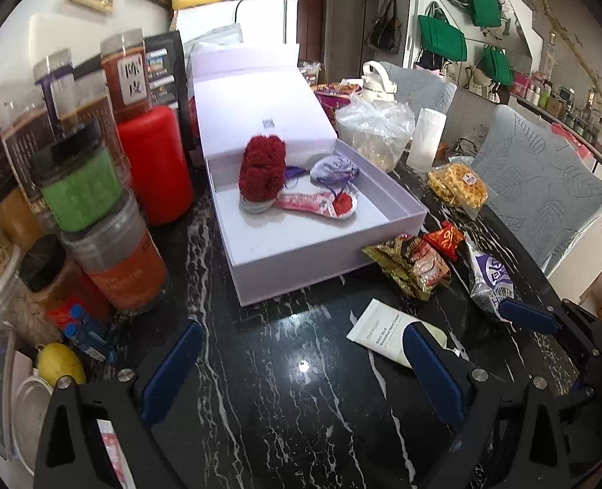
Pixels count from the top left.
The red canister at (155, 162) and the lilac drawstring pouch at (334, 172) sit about twenty-five centimetres from each other.
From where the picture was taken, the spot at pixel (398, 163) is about forty-seven centimetres away.
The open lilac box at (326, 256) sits twenty-four centimetres from the camera.
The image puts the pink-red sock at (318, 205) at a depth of thirty-three centimetres.
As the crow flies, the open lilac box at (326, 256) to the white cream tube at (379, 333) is nine centimetres.
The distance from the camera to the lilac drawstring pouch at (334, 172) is thirty-six centimetres.
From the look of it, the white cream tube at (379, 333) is twenty-one centimetres from the camera.
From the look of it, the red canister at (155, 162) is twenty-five centimetres from the camera.
